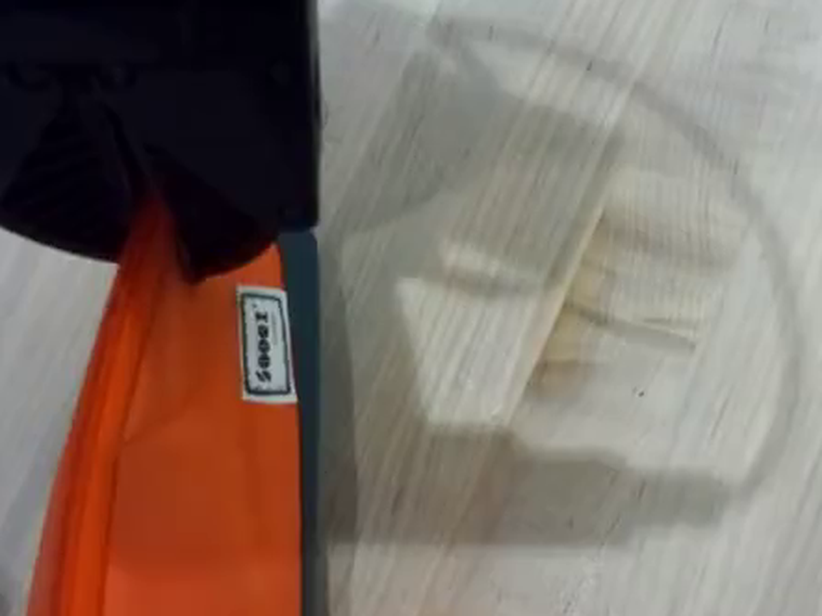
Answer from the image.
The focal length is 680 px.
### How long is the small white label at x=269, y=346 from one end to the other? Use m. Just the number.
0.035

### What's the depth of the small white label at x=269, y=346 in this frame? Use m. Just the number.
0.206

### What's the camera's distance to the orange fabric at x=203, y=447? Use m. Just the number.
0.188

